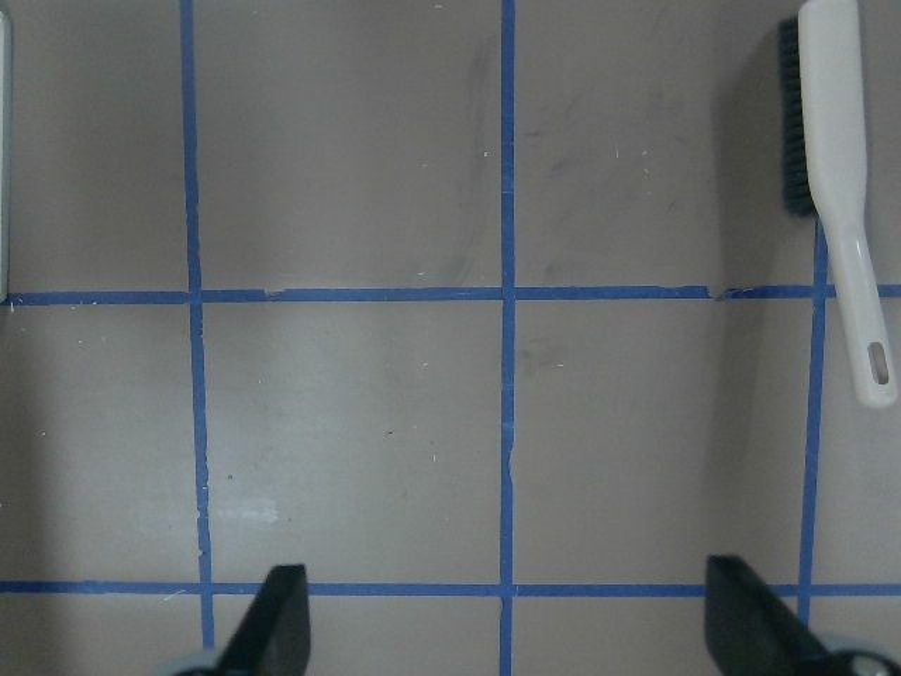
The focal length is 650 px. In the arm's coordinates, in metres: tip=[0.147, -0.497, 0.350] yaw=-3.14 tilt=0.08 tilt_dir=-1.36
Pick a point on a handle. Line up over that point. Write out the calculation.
Handle: pixel (849, 252)
Where the gripper would land: (480, 402)
Gap right in the picture ~ 0.246 m
Gap up in the picture ~ 0.104 m
Picture right, in the arm's axes = (cos(yaw), sin(yaw)) = (cos(-3.14), sin(-3.14)) = (-1.000, -0.002)
Picture up, in the arm's axes = (-sin(yaw), cos(yaw)) = (0.002, -1.000)
Move = gap right * picture right + gap up * picture up = 0.246 * (-1.000, -0.002) + 0.104 * (0.002, -1.000) = (-0.246, -0.104) m
New position = tip + move = (0.147, -0.497) + (-0.246, -0.104) = (-0.099, -0.601) m
Length of the move = sqrt((-0.246)**2 + (-0.104)**2) = 0.267 m
Lined up to begin with (within 0.02 m)? 0.267 >= 0.02, so no
